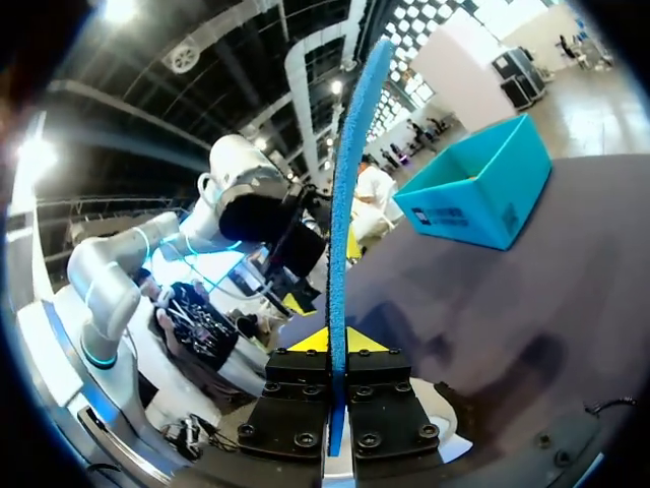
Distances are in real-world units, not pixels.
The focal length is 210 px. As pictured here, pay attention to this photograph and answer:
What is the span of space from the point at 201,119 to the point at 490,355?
6.03m

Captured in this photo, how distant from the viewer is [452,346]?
9.75 inches

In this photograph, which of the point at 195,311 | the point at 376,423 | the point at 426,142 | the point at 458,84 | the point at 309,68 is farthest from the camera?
the point at 426,142

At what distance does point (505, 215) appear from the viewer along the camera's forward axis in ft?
0.90

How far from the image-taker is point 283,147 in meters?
7.02

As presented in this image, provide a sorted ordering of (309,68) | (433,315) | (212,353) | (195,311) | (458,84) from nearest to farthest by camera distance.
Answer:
(433,315) < (212,353) < (195,311) < (458,84) < (309,68)

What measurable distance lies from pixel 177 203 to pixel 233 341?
19.902ft

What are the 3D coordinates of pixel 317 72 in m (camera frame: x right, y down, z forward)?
(-0.662, -5.296, 4.750)

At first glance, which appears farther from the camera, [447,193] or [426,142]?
[426,142]

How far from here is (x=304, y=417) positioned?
0.173 feet

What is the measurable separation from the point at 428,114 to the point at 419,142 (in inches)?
43.66

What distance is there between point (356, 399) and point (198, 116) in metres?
5.86

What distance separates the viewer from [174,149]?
12.121 ft

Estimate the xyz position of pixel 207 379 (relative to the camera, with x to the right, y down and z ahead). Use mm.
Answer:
(-1734, 1705, 2033)

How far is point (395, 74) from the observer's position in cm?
525.9

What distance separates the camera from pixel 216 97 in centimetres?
343.9

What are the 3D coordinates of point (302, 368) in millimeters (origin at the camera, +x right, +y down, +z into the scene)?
(-14, 44, 70)

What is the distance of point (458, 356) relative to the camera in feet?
0.74

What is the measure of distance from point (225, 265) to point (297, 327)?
1.25 meters

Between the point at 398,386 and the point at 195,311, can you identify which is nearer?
the point at 398,386

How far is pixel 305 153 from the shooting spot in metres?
7.26

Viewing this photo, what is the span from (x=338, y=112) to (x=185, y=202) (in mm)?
6335

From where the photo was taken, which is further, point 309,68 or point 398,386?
point 309,68
